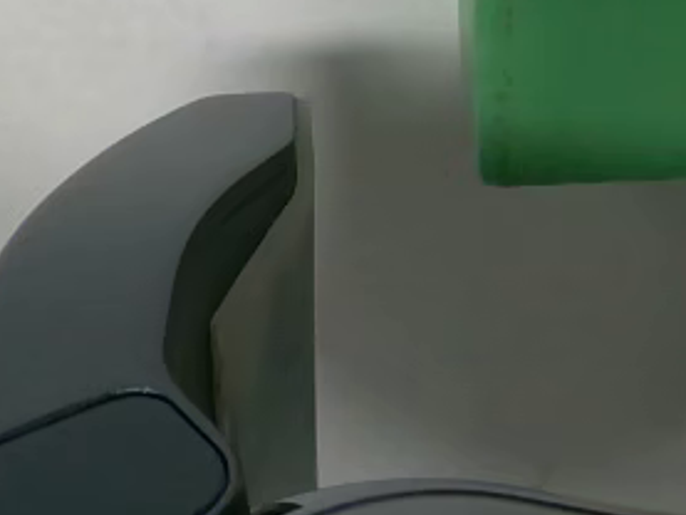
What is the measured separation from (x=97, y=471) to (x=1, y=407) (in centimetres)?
1.2

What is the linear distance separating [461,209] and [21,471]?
126 mm

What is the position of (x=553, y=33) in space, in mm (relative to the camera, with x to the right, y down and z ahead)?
(25, -27, 117)

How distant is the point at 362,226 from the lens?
0.618 feet

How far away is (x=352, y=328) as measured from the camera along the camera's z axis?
204mm

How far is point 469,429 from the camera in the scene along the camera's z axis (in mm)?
221

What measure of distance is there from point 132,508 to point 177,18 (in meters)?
0.11

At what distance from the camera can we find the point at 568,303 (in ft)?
0.65

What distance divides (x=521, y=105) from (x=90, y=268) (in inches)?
2.37

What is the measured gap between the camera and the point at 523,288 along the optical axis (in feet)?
0.64

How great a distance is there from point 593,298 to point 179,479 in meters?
0.14

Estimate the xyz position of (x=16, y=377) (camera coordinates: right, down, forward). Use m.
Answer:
(-0.027, 0.010, 0.079)

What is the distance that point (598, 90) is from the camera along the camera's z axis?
12.1 cm

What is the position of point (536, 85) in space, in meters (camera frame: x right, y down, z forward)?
(0.024, -0.021, 0.121)

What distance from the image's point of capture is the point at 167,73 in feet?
0.56

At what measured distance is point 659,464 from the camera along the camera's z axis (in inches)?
8.84

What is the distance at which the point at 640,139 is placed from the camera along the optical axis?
0.409 ft
